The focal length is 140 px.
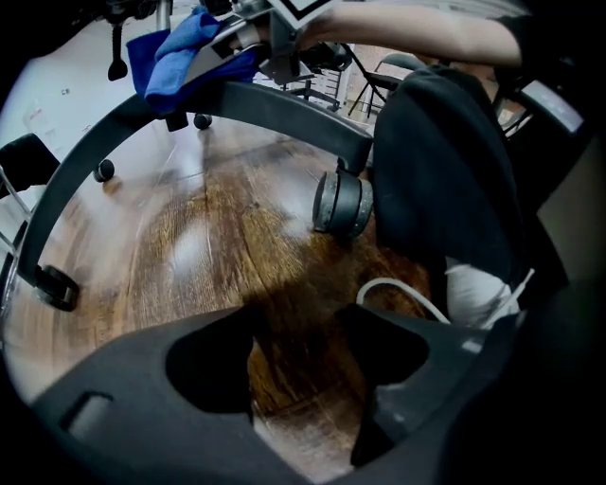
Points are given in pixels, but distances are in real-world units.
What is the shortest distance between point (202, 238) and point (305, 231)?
0.368 feet

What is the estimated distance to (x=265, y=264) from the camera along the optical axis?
128 millimetres

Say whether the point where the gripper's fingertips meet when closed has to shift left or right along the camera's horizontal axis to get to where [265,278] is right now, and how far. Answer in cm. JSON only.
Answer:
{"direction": "left", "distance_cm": 3.9}

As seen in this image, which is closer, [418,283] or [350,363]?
[350,363]

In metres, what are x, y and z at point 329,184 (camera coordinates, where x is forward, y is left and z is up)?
(0.131, -0.028, 0.052)

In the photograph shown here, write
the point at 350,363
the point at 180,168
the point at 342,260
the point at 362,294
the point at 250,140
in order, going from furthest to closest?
the point at 250,140 > the point at 180,168 > the point at 342,260 > the point at 362,294 > the point at 350,363

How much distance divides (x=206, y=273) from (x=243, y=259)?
0.04 m

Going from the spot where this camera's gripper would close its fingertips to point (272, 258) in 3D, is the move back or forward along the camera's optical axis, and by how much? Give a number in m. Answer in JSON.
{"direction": "forward", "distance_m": 0.024}

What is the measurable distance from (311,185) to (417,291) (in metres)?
0.20

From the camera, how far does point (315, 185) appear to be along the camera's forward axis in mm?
212

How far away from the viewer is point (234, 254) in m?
0.13

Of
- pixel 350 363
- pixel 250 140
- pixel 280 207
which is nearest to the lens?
pixel 350 363

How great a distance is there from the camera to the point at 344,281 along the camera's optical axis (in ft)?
0.42

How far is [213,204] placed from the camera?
0.17 meters

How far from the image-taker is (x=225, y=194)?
0.18 m

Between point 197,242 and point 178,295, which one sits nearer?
point 178,295

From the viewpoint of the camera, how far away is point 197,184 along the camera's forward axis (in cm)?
18.5

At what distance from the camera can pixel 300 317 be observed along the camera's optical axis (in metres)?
0.11

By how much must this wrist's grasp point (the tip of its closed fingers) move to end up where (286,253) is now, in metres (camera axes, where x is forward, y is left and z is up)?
(0.028, 0.022, 0.039)

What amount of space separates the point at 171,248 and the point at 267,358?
0.466 ft

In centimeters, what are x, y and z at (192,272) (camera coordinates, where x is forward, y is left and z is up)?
(11.3, 10.1, -3.2)

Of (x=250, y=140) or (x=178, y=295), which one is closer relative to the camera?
(x=178, y=295)

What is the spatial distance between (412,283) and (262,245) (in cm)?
17.0

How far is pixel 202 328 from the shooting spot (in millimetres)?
42

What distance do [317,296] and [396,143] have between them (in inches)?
8.25

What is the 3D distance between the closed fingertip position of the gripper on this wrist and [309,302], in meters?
0.004

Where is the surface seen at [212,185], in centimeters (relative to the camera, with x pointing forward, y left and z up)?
(18.7, 13.1, 8.0)
